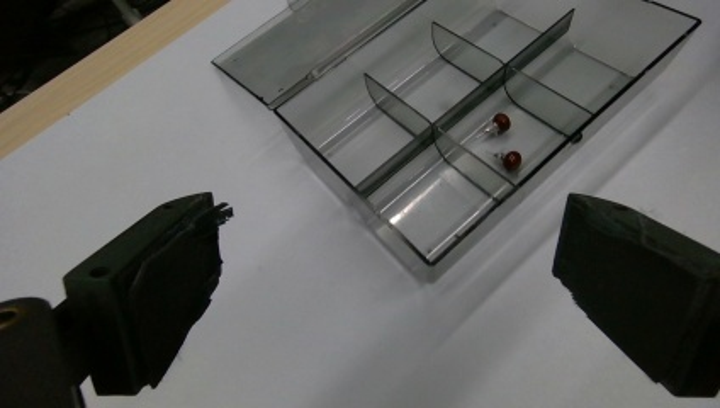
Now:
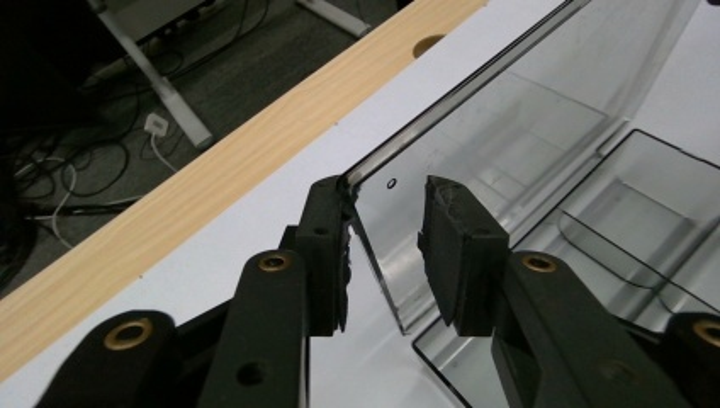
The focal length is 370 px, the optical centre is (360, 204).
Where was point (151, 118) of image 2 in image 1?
hidden
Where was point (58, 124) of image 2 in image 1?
[25, 54]
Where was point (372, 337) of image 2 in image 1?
[264, 141]
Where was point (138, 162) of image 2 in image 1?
hidden
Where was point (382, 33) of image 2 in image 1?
out of view
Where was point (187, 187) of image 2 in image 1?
[120, 51]
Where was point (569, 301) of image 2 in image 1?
on the gripper
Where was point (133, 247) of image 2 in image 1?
[67, 101]
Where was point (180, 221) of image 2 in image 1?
[112, 78]
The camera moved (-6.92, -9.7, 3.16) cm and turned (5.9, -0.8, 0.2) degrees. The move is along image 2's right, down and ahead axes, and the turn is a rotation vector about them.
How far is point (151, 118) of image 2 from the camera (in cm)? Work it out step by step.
Match in image 1: hidden, so can't triangulate
Depth by eye: about 135.9 cm
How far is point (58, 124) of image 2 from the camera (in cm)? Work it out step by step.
Match in image 1: (25, 54)
Lens distortion: small
Corrected for the turn = (25, 54) rotated by (-5.9, 0.8, -0.2) degrees = (45, 99)
Parallax in y = 99 - 124 = -25 px
Pixels from centre = 99 - 204 = -105 px
Depth = (focal length * move down - pixels from centre * move ahead) / parallax = (370 * (-9.7) - (-105) * 3.16) / (-25) = (-3589 - (-331.8)) / (-25) = -3257.2 / (-25) = 130.3 cm
